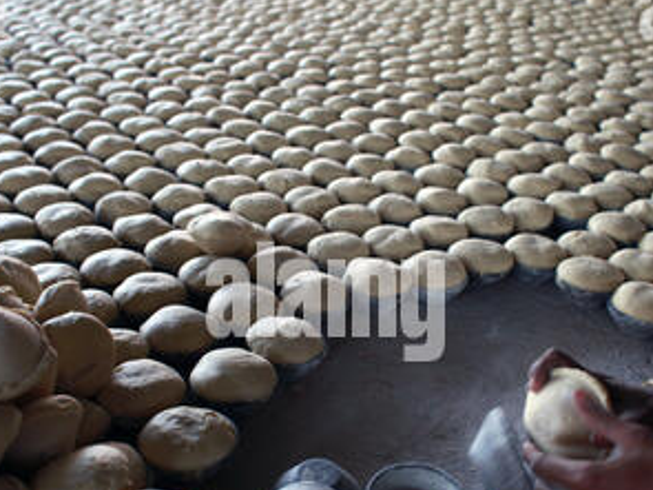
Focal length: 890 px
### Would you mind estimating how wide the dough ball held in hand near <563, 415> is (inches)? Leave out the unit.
2.9

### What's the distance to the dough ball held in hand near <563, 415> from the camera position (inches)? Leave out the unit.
29.2

